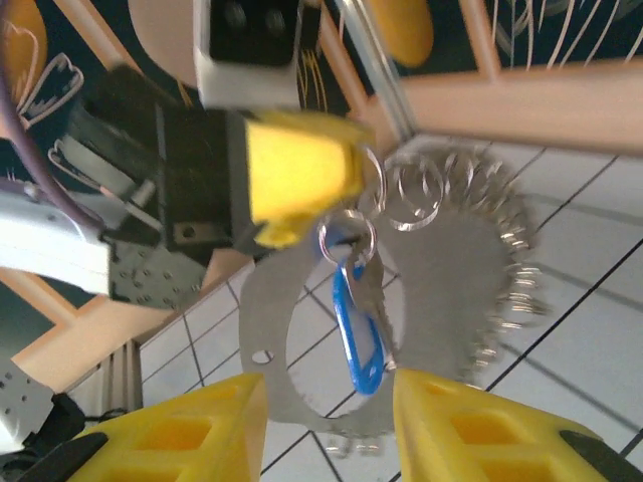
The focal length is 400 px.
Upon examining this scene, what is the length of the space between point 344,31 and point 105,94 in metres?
0.66

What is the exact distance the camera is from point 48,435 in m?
0.42

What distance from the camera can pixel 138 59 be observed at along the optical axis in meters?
0.64

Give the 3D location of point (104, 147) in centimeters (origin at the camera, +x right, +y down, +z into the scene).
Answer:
(-12.4, -5.6, 22.6)

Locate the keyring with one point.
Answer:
[359, 331]

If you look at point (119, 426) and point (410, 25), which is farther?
point (410, 25)

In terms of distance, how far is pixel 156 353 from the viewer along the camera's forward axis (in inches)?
27.05

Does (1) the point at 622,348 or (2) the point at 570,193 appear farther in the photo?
(2) the point at 570,193

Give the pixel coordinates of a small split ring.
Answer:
[322,241]

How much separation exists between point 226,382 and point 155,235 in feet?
0.67

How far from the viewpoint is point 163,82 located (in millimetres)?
669

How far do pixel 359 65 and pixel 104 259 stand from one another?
0.69m

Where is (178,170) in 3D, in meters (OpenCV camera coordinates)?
(-0.063, -0.033, 0.174)

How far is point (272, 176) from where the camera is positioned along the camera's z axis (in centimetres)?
13.1

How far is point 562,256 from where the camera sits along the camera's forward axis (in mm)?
428

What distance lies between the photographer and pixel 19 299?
0.67 metres

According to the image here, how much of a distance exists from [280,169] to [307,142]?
0.50 inches

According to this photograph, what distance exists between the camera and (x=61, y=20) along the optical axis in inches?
23.13

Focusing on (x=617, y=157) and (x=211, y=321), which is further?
(x=211, y=321)
